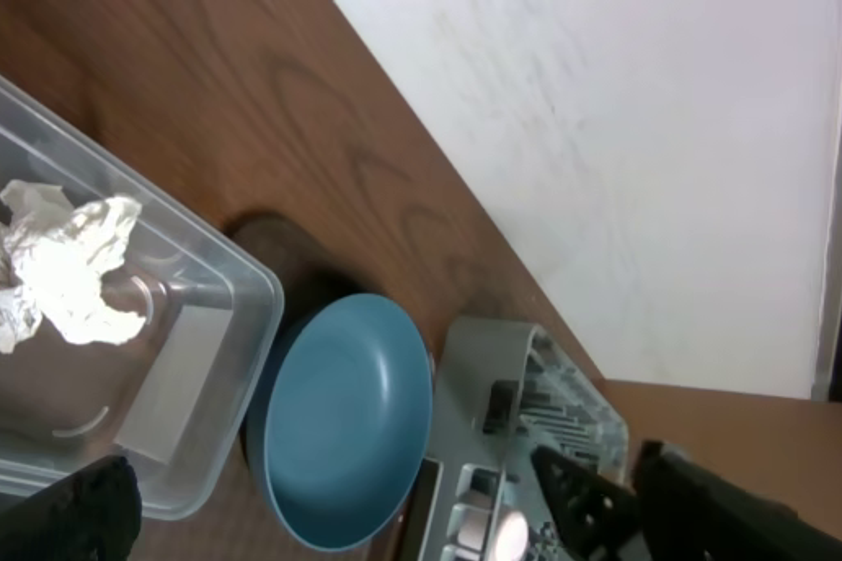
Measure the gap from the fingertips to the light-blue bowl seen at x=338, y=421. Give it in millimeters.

388 millimetres

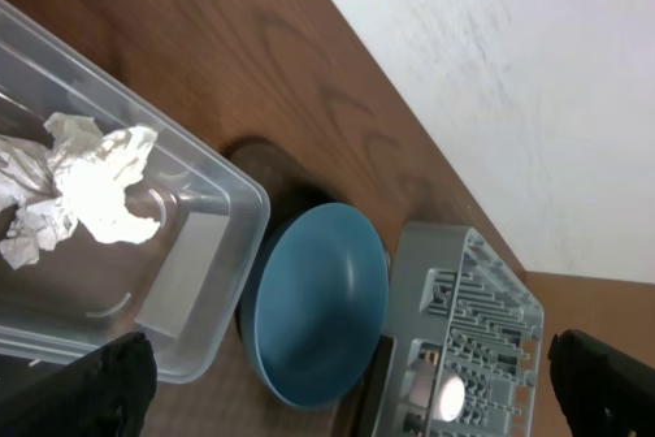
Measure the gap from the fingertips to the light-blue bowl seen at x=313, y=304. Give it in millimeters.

389 millimetres

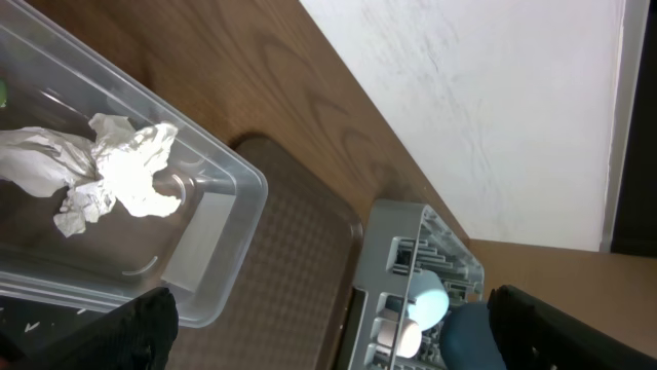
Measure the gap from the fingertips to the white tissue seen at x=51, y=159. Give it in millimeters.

231 millimetres

